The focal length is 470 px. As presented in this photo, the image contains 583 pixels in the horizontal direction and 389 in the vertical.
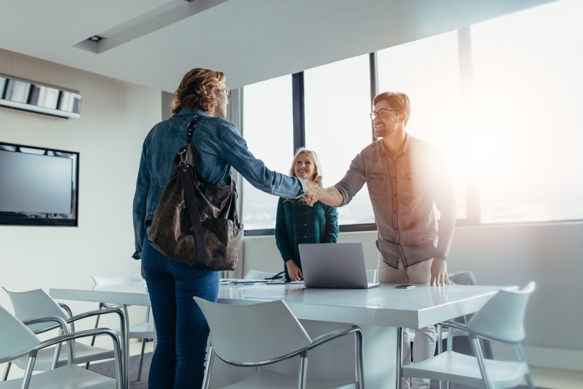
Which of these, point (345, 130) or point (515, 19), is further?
point (345, 130)

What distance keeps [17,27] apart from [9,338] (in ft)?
9.38

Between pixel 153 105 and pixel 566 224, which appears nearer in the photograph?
pixel 566 224

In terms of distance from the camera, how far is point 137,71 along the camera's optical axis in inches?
181

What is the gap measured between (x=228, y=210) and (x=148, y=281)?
38cm

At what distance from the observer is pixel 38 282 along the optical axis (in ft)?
14.5

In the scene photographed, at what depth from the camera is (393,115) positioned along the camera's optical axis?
2.58m

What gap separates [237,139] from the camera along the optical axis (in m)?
1.68

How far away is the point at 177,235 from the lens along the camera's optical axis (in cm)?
153

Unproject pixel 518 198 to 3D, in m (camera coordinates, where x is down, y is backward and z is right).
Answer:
(0.03, -3.71, 1.77)

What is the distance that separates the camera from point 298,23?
362cm

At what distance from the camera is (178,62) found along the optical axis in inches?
174

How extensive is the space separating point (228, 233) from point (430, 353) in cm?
132

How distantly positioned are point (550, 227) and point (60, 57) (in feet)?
14.2

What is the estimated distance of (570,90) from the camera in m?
3.14

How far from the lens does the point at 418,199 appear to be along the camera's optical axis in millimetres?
2488

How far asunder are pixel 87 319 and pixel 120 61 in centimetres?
253

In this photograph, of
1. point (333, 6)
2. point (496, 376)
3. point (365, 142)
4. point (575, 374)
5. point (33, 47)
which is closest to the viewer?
point (496, 376)

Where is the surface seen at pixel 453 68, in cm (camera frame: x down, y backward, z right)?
(-111, -419, 143)

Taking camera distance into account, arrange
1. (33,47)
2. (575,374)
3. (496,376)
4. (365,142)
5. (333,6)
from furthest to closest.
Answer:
(365,142) > (33,47) > (333,6) > (575,374) > (496,376)

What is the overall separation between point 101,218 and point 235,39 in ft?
7.97

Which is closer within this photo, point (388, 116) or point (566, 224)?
point (388, 116)

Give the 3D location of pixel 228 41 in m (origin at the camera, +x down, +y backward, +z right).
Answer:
(-1.28, -3.97, -0.53)
